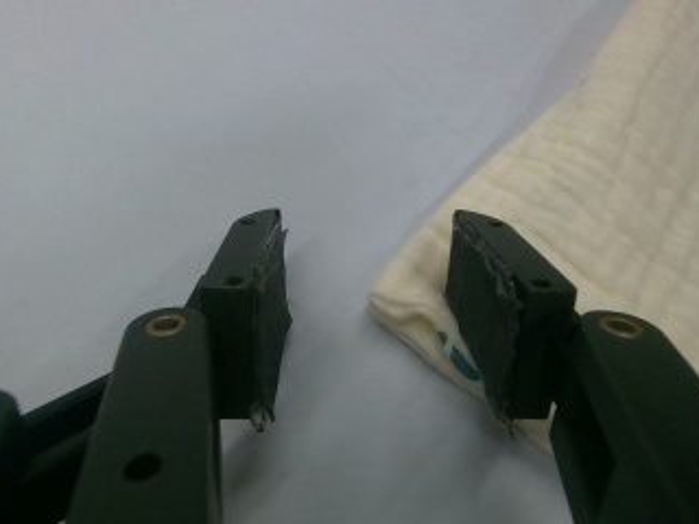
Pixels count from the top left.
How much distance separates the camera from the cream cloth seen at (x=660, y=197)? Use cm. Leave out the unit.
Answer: 13.2
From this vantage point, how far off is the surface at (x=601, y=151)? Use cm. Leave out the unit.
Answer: 13.8
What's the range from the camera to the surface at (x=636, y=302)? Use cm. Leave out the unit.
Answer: 11.2
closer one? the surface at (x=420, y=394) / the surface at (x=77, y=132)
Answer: surface at (x=420, y=394)
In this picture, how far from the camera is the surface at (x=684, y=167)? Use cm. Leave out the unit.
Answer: 13.8
